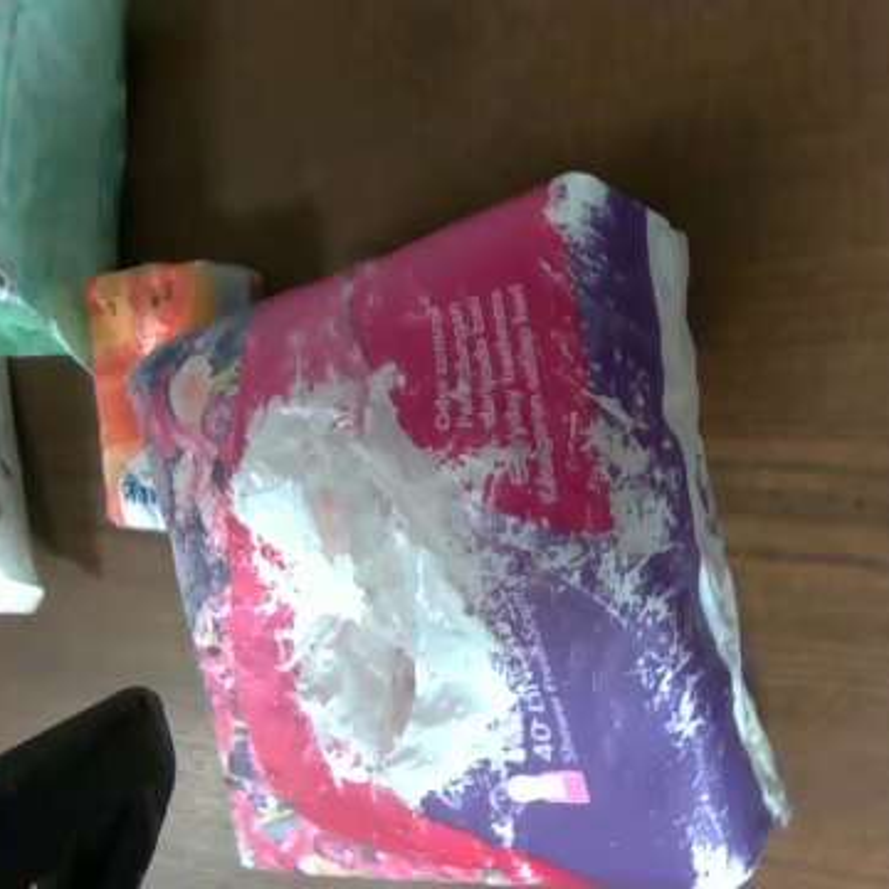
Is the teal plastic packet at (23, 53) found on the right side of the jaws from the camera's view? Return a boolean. false
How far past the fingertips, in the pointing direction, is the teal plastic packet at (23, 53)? 17.0 cm
